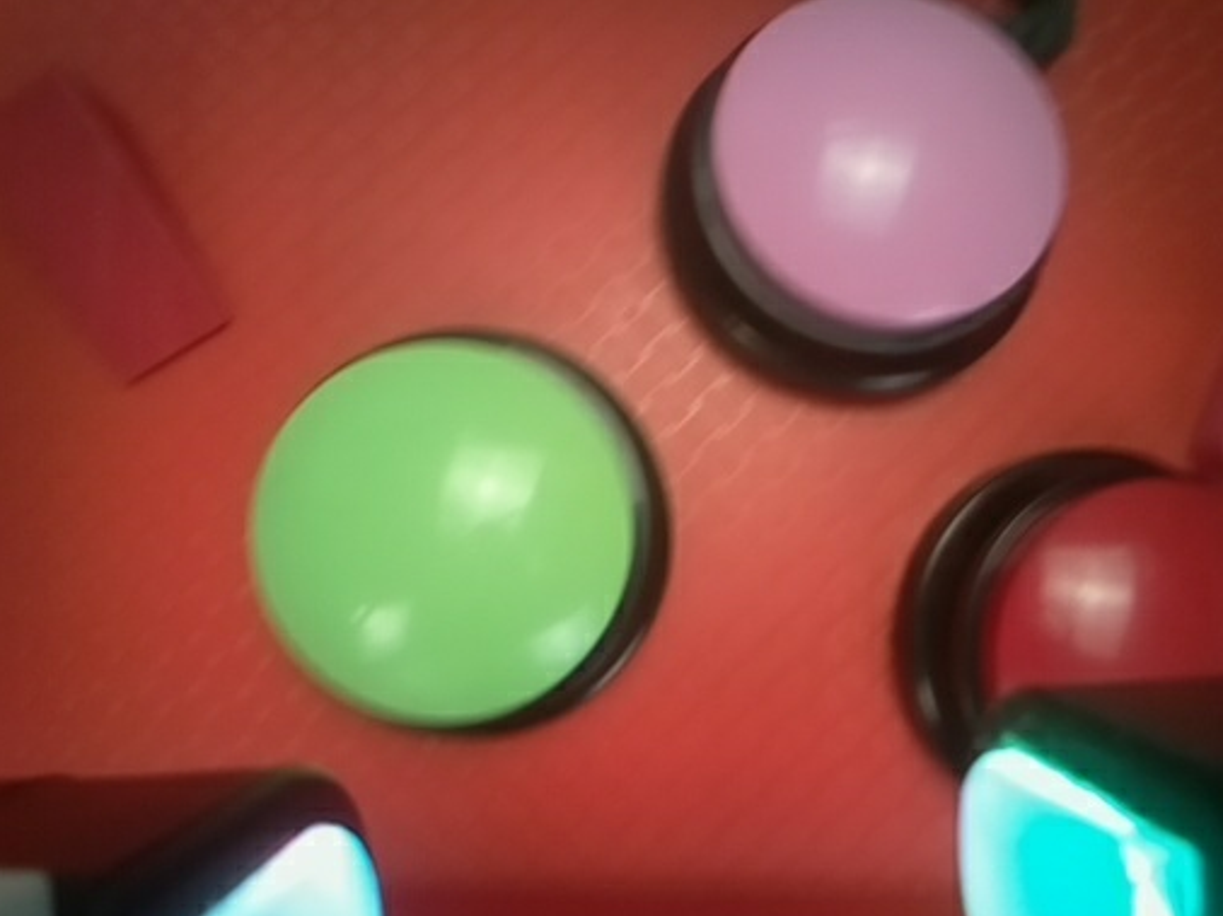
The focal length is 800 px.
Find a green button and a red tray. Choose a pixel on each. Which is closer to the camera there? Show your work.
Green button: at (455, 503), depth: about 14.0 cm
Red tray: at (407, 136), depth: about 17.6 cm
Comparison: 14.0 < 17.6
Closer to the camera: green button
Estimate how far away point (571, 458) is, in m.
0.14
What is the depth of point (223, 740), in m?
0.17
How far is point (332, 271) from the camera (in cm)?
17.3
